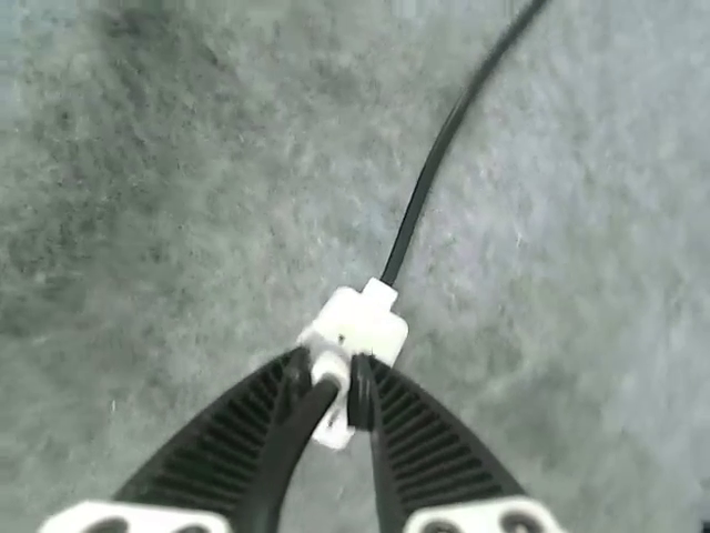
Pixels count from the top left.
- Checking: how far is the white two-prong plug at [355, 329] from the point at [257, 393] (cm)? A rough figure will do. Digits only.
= 6
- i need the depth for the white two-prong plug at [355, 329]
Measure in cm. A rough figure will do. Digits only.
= 16
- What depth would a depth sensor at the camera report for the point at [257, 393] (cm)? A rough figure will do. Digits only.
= 11
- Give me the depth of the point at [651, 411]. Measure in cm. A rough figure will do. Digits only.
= 21
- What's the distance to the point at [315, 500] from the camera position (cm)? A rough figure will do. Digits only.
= 19
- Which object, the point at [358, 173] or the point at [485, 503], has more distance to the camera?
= point at [358, 173]
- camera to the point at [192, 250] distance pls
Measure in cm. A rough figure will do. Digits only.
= 18
